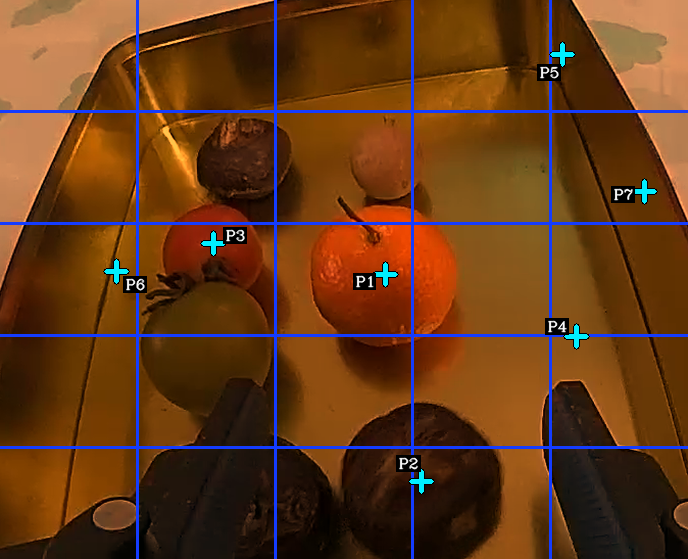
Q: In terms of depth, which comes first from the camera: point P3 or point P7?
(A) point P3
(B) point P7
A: B
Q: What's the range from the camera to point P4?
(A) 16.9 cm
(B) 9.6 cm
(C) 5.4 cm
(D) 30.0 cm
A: A
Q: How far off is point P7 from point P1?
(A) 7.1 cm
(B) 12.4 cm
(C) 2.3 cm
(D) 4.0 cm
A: A
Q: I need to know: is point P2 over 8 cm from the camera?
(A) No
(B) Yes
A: B
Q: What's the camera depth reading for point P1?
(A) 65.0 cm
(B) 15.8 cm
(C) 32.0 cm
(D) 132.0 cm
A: B
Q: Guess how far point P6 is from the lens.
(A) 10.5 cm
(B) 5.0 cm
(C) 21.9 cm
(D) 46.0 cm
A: C
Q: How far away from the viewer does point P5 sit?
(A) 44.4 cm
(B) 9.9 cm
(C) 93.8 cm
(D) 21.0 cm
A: D
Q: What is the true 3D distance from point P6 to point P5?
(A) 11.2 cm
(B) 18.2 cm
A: B
